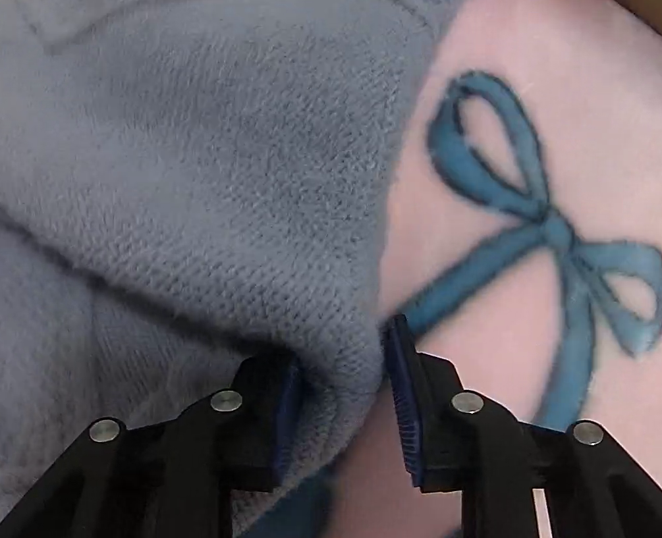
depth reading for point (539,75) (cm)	15.8
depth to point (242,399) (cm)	7.9
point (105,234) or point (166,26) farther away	point (166,26)
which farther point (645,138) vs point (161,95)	point (645,138)
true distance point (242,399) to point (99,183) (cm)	7.5
